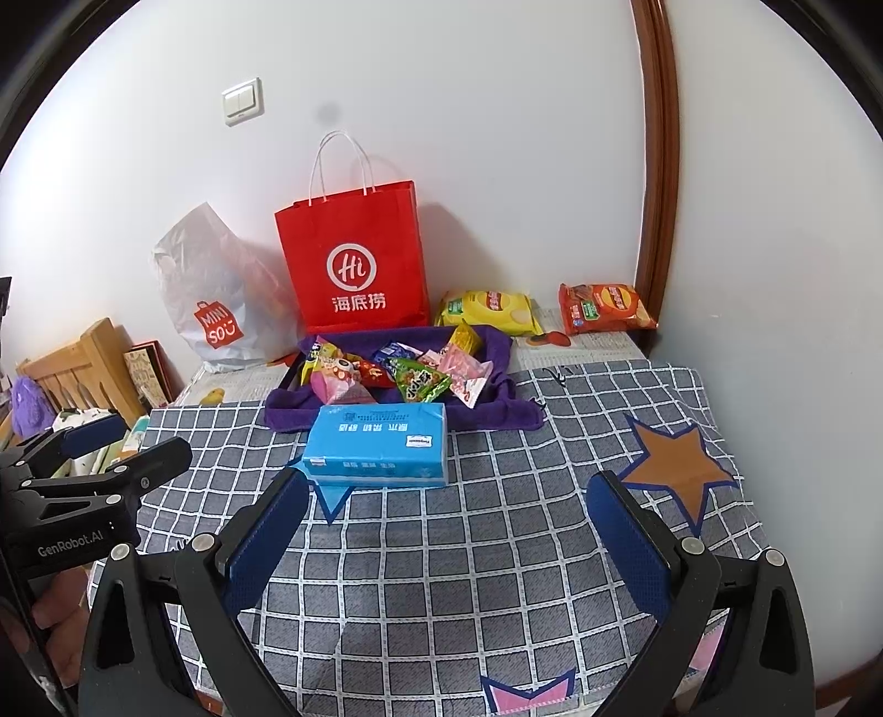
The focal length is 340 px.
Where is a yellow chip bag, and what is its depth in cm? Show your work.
Pixel: (489, 309)
Edges: (444, 303), (537, 318)
Span in pixels = sqrt((537 - 444)**2 + (318 - 303)**2) = 94 px
True span ~ 17.1 cm
Depth = focal length * true span / span in pixels = 340 * 17.1 / 94 = 61.9 cm
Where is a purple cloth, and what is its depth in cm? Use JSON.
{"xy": [287, 411], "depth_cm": 42.1}
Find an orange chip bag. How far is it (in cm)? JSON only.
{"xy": [605, 306], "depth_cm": 59.5}
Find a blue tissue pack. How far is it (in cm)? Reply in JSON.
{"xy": [381, 450], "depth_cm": 34.0}
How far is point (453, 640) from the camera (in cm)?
22.9
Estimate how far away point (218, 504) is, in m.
0.34
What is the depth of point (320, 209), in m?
0.45
